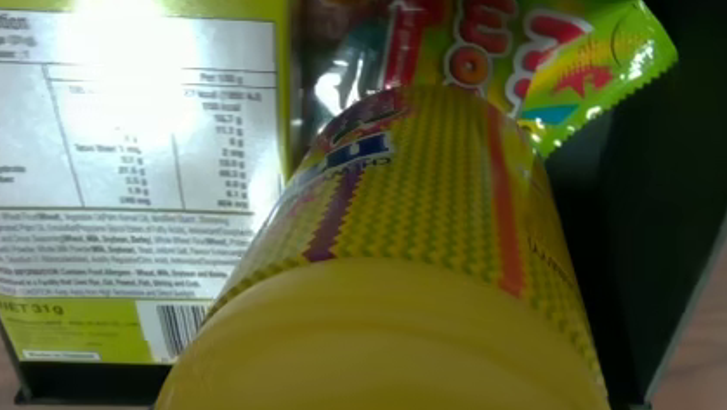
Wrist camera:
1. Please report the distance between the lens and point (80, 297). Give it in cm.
14.3 cm
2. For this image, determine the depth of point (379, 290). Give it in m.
0.062 m
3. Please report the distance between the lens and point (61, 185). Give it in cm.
12.5 cm
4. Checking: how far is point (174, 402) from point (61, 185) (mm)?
79 mm
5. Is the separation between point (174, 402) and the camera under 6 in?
yes
